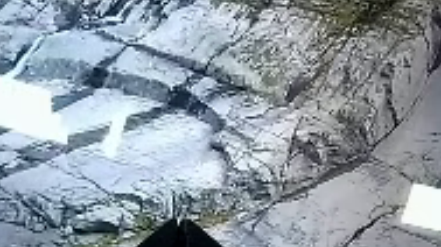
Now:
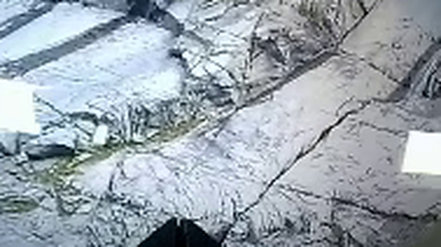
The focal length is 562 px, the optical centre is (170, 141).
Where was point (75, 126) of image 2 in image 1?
[120, 206]
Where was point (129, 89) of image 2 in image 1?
[172, 176]
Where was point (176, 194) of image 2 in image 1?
out of view
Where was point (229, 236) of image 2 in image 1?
out of view
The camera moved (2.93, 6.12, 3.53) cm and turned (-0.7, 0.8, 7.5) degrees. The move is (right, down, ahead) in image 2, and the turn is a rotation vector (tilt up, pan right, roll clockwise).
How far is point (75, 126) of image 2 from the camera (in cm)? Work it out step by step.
Match in image 1: (120, 206)
Lens distortion: small
Without the rotation = (120, 206) rotated by (0.7, -0.8, -7.5) degrees = (121, 206)
Disparity in y = 206 - 126 = 80 px
Pixels from centre = 206 - 141 = 65 px
Depth = (focal length × move down - pixels from centre × move ahead) / disparity = (562 × 6.12 - 65 × 3.53) / 80 = (3439.44 - 229.45) / 80 = 3209.99 / 80 = 40.1 cm
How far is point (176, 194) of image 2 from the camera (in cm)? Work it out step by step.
Match in image 1: out of view, so can't triangulate
Estimated depth ≈ 42.0 cm
